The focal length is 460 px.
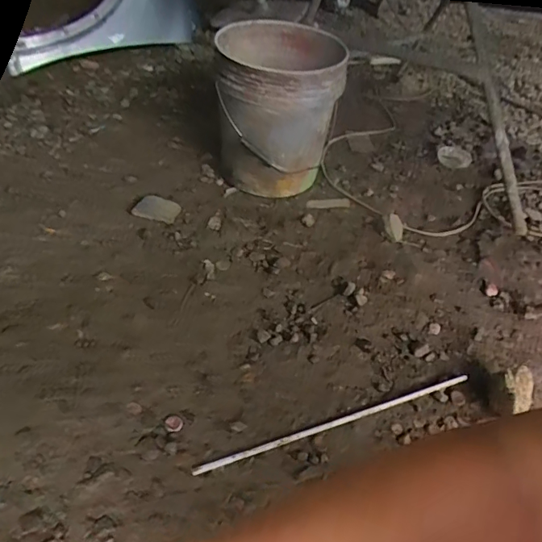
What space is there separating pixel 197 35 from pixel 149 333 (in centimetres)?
127.0

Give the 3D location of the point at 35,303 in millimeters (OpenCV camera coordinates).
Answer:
(-434, 60, 847)

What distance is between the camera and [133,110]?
136.7 centimetres

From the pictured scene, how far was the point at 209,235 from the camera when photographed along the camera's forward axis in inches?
40.13

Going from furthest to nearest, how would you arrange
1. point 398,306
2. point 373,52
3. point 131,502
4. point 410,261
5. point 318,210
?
point 373,52
point 318,210
point 410,261
point 398,306
point 131,502

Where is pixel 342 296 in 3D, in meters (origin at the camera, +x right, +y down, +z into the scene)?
(0.143, 0.051, 0.923)

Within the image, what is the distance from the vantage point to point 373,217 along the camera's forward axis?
1.11 m

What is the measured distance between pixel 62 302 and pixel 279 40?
0.79 m

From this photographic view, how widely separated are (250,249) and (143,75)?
2.798 feet

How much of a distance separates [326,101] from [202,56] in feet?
2.84

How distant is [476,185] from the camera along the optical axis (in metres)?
1.27

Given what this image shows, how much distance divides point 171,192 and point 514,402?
83.5 centimetres

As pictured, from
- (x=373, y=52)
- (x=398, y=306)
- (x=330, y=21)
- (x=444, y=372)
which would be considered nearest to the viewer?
(x=444, y=372)

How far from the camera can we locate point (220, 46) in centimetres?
96.8

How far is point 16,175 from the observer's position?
3.614 feet

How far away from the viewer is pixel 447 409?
0.77m

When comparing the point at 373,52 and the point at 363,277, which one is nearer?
the point at 363,277

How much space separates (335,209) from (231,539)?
0.92m

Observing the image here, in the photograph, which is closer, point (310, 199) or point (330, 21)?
point (310, 199)

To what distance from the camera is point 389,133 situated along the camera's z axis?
1397mm

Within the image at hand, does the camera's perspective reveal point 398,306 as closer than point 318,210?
Yes

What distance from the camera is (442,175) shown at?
1271 millimetres

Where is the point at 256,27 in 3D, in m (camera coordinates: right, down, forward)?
(-0.033, -0.573, 1.088)
